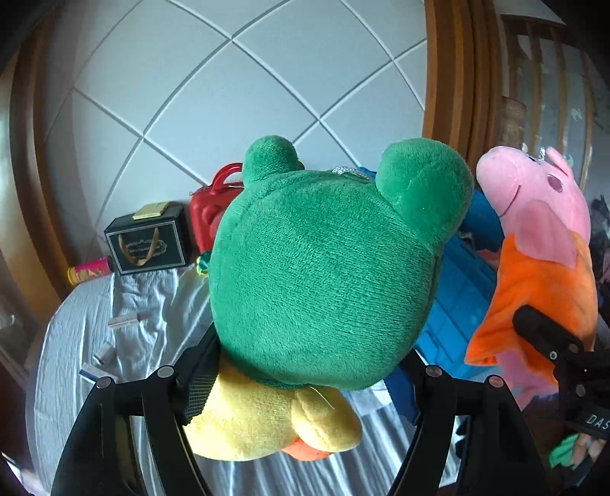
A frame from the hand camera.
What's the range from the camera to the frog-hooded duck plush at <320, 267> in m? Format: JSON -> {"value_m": 0.068}
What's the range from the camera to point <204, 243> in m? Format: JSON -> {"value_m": 0.653}
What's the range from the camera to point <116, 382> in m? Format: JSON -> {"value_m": 0.323}
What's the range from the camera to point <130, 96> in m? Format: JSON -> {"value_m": 0.446}
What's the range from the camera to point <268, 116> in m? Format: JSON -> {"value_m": 0.635}
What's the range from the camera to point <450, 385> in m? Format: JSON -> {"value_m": 0.061}
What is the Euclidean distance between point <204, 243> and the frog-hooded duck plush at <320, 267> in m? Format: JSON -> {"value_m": 0.654}
